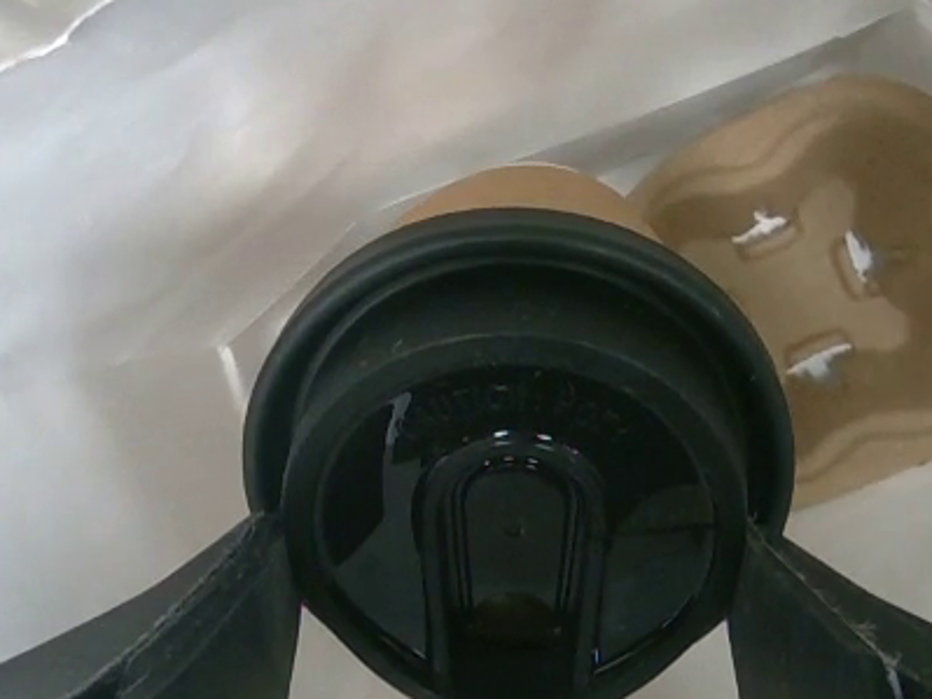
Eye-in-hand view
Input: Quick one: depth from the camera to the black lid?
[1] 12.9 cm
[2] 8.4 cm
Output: 1
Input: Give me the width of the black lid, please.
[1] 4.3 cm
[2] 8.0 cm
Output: 2
